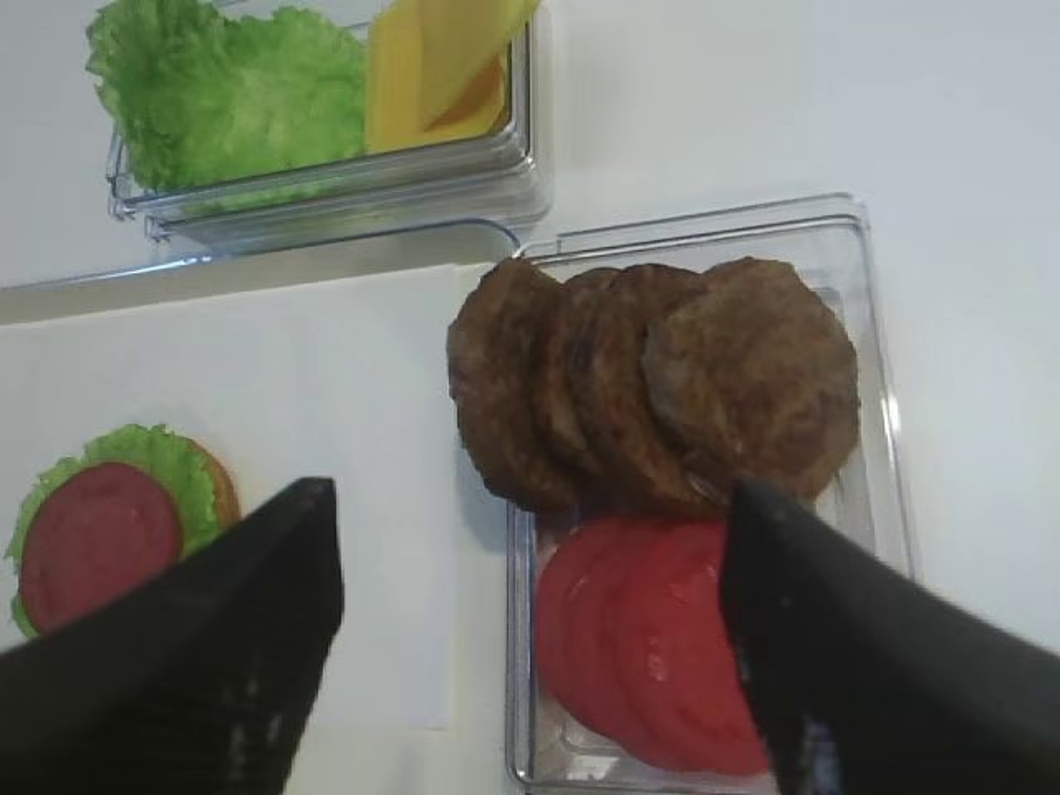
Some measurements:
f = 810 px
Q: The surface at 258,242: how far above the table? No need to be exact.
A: 24 millimetres
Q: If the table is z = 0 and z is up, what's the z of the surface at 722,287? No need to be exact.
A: 57 millimetres
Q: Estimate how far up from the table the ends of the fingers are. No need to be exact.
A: 207 millimetres
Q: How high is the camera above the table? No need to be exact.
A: 326 millimetres
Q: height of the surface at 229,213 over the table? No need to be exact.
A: 48 millimetres
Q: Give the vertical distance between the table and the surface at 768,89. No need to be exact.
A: 0 millimetres
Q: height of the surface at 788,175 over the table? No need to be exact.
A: 0 millimetres
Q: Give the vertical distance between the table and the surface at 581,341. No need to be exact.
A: 67 millimetres
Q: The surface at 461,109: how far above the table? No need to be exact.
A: 42 millimetres
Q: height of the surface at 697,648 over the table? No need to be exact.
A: 31 millimetres
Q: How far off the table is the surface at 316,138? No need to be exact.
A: 31 millimetres
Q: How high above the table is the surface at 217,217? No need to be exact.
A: 46 millimetres
